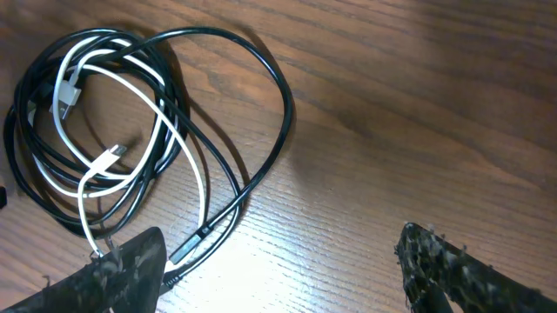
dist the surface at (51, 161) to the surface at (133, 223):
0.082 m
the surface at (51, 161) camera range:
0.212 m
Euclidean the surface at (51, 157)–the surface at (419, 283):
0.252 m
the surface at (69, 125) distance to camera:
0.212 m
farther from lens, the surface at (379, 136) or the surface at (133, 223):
the surface at (133, 223)
